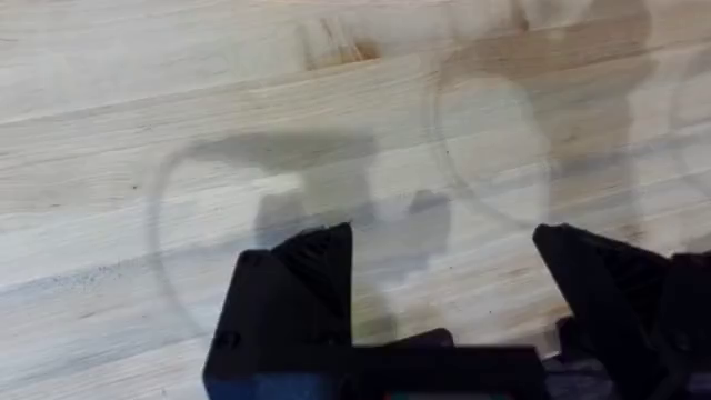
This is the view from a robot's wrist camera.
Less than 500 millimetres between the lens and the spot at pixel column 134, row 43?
yep
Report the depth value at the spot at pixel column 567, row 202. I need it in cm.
44.8
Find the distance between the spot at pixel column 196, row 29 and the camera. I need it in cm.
36.7
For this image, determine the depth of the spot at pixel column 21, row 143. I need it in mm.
351
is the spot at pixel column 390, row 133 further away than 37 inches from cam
nope
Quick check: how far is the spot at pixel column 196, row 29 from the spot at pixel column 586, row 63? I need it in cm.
40.1
